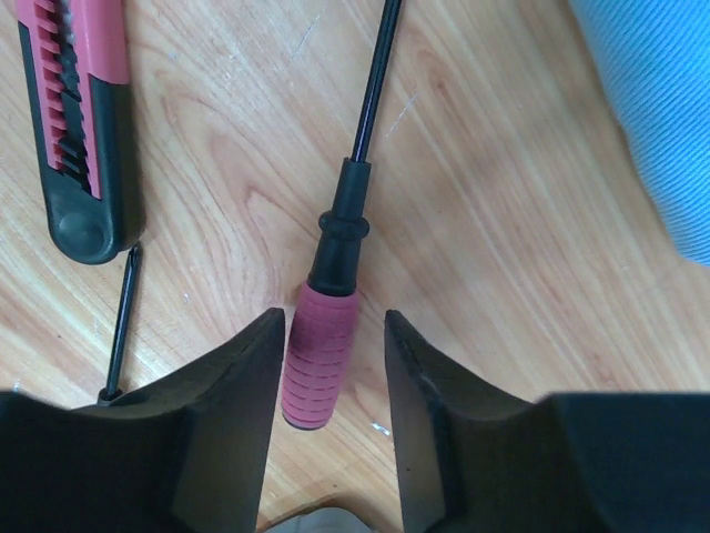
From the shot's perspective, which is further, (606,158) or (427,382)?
(606,158)

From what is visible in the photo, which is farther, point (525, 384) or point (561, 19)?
point (525, 384)

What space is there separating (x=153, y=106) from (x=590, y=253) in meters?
0.150

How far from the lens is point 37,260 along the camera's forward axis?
0.516 feet

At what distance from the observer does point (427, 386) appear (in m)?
0.082

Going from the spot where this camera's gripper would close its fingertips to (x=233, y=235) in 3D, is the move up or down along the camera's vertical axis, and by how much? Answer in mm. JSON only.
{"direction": "up", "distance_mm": 29}

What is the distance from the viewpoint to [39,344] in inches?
6.82

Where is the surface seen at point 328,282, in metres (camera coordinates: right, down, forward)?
(-0.007, 0.006, 0.136)

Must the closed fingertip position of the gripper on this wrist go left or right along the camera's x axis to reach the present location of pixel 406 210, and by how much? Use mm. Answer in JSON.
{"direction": "right", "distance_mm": 24}

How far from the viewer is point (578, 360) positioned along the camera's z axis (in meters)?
0.163

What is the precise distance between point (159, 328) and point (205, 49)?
0.335 feet

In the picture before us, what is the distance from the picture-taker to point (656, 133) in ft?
0.357

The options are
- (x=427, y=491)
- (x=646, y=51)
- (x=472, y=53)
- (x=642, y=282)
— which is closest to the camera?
(x=427, y=491)

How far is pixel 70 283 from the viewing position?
161 millimetres

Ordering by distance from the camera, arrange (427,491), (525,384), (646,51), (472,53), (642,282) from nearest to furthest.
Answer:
(427,491) < (646,51) < (472,53) < (642,282) < (525,384)

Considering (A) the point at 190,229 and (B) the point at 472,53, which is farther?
(A) the point at 190,229

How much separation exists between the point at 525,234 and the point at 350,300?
6.2 cm

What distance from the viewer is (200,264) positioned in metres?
0.155

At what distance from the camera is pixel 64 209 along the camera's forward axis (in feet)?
0.427

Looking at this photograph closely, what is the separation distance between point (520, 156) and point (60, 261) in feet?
0.540

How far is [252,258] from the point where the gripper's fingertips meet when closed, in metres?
0.036

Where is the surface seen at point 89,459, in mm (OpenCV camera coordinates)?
(-27, 20, 43)

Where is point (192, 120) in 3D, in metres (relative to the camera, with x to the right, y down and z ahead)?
(-0.050, -0.045, 0.134)

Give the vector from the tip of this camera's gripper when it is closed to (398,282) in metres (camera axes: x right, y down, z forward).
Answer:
(0.023, -0.013, 0.004)

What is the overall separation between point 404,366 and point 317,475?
0.415ft

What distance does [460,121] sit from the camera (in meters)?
0.130

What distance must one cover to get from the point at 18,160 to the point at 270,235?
0.087 m
